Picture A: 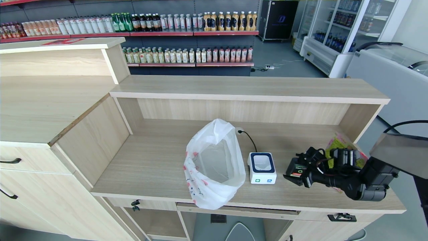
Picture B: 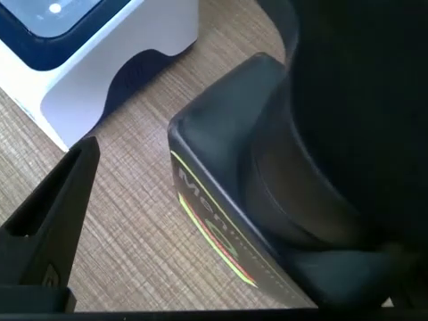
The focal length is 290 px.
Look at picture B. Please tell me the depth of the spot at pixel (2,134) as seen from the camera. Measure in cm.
16
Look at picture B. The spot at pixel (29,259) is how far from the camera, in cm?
7
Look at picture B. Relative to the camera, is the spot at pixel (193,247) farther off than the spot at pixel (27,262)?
yes
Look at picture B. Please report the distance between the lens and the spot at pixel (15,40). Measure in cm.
12
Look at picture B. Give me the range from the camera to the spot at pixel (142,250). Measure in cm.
15
